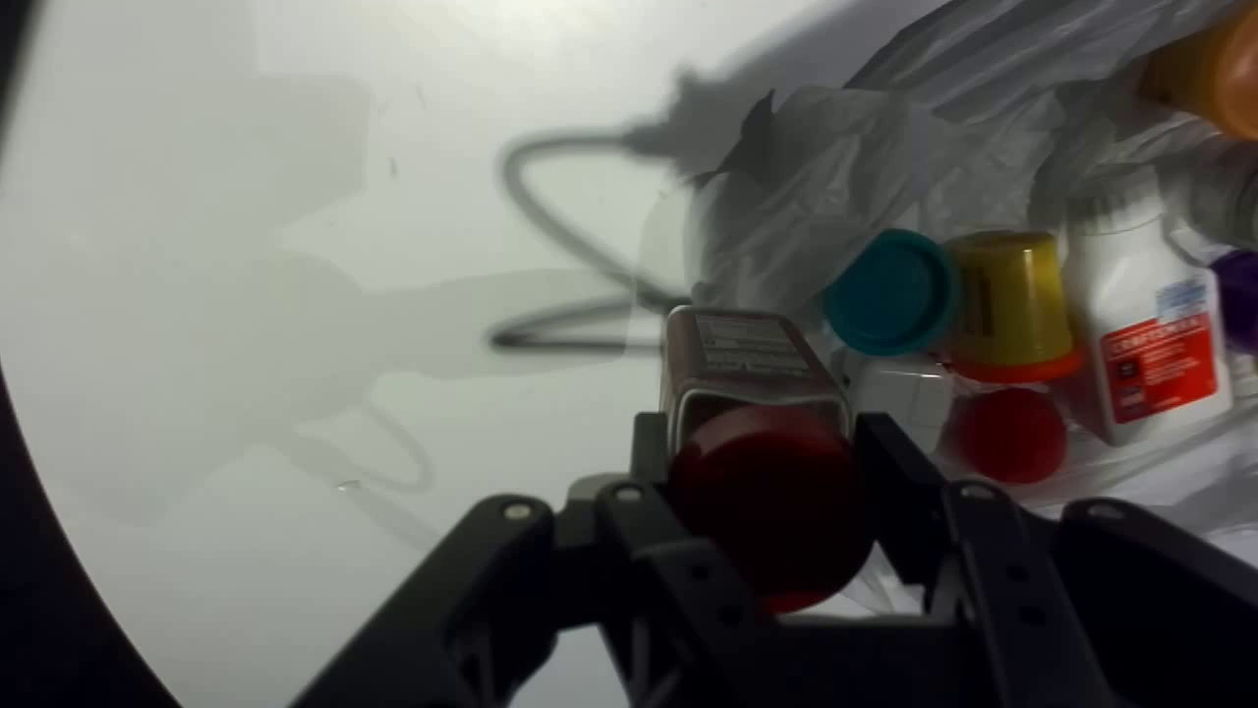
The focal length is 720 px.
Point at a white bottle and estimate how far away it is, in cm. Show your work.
Location: (1151, 386)
Edge pixels: (1119, 166), (1155, 437)
Apparent span = √((1155 − 1119)² + (437 − 166)²) = 273 px
Real span ≈ 11.9 cm
Distance from the camera = focal length × real span / apparent span = 720 × 11.9 / 273 = 31.4 cm
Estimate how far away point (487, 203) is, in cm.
33.1
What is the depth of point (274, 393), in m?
0.379
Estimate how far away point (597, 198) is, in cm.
32.8
